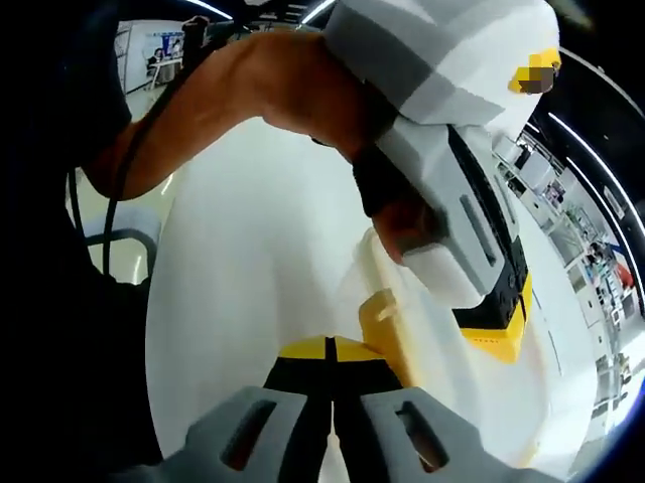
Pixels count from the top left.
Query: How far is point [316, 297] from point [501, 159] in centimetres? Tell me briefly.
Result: 279 centimetres
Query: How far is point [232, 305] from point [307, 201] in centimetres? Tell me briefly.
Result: 15 centimetres
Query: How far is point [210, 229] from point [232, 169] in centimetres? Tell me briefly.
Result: 11 centimetres
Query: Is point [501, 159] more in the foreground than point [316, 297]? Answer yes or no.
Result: No.
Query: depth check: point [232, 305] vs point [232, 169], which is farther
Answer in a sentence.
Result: Point [232, 169], it's more distant.
